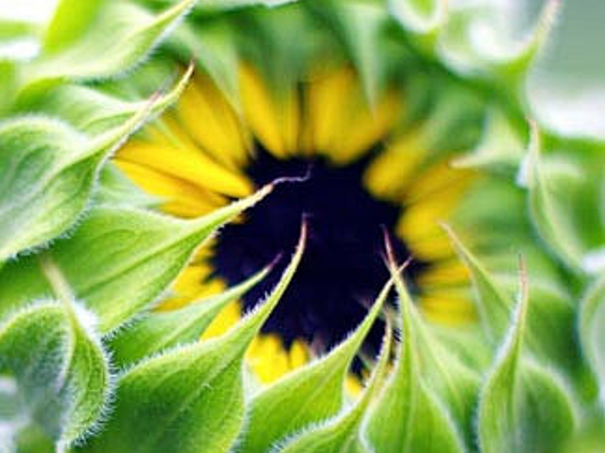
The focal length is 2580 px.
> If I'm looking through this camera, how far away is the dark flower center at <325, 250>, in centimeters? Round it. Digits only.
31
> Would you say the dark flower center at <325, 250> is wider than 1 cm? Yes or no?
Yes
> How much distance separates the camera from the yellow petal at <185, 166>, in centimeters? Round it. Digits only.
31
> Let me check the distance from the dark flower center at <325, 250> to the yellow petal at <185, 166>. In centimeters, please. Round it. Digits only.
2
